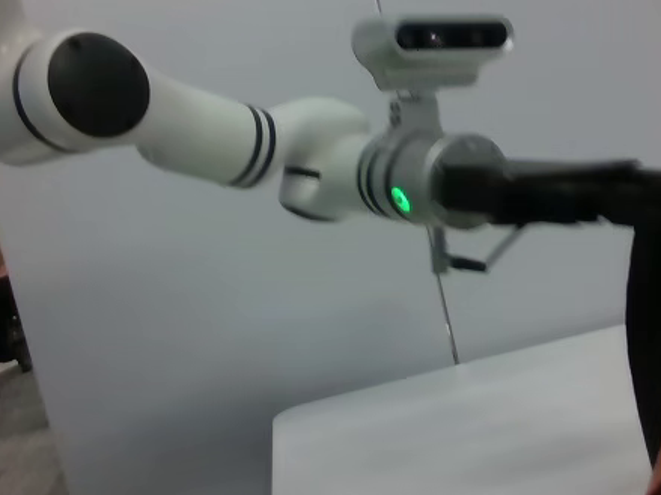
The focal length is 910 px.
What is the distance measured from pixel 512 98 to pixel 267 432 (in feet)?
1.342

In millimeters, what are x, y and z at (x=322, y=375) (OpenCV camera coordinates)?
(-7, 127, 909)

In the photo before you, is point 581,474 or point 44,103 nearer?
point 44,103

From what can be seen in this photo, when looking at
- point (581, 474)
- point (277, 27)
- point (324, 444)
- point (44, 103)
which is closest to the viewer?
point (44, 103)

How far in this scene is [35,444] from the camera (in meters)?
3.598

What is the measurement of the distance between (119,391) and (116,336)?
54 millimetres

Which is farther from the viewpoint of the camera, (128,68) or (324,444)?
(324,444)

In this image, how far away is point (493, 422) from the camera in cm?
72.4

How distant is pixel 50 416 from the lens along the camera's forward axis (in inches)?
35.24

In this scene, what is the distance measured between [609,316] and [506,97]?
0.808 ft

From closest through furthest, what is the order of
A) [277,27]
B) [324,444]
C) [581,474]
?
[581,474], [324,444], [277,27]

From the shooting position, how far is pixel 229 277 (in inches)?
35.03

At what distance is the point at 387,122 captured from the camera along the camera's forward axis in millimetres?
881

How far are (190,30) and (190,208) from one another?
16.7 centimetres

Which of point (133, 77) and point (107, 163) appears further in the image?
point (107, 163)

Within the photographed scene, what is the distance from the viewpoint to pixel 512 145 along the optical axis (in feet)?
2.932

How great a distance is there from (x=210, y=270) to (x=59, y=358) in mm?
164

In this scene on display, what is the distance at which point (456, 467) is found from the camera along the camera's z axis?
2.150 ft

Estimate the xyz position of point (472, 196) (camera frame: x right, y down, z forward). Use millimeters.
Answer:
(82, -30, 527)

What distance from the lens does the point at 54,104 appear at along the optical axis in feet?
1.622

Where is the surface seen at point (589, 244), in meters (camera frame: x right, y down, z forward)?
(0.261, -0.003, 0.911)

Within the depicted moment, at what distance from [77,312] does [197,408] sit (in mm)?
148

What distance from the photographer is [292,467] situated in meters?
0.729
